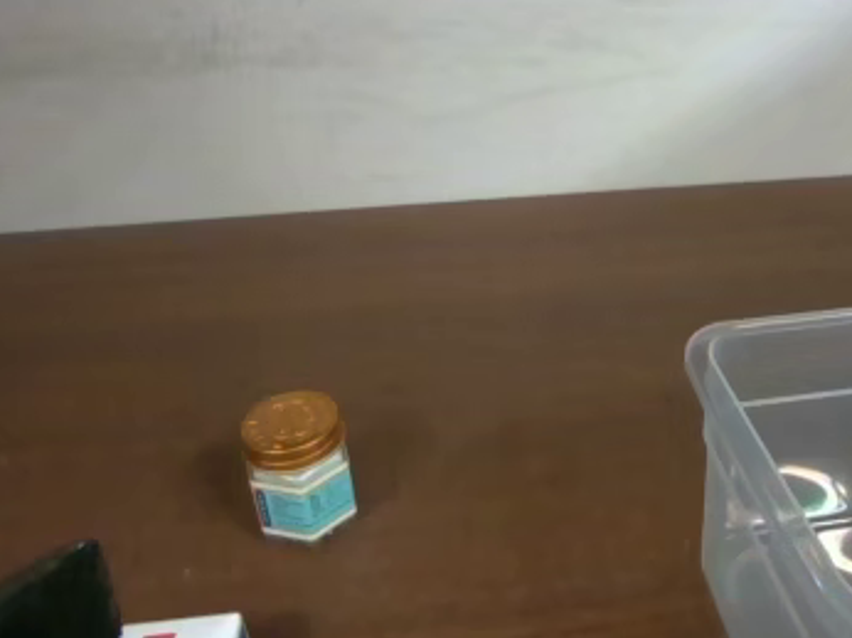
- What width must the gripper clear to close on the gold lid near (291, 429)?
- 3.6 centimetres
